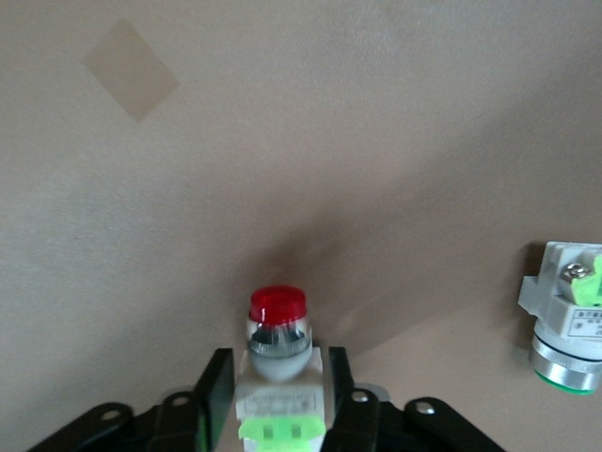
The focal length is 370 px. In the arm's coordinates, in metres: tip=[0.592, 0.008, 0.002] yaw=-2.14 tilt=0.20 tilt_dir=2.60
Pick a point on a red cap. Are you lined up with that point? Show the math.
Red cap: pixel (277, 305)
Where the gripper would land: (281, 368)
Gap right in the image: about 0.001 m
Gap up in the image: about 0.036 m
Image right, in the arm's axes = (cos(yaw), sin(yaw)) = (cos(-2.14), sin(-2.14)) = (-0.539, -0.842)
Image up, in the arm's axes = (-sin(yaw), cos(yaw)) = (0.842, -0.539)
Move = gap right * image right + gap up * image up = 0.001 * (-0.539, -0.842) + 0.036 * (0.842, -0.539) = (0.030, -0.020) m
Target = tip + move = (0.592, 0.008) + (0.030, -0.020) = (0.622, -0.012) m
Length of the move = sqrt(0.030^2 + (-0.020)^2) = 0.036 m
Lined up (within 0.02 m)? 0.036 >= 0.02, so no
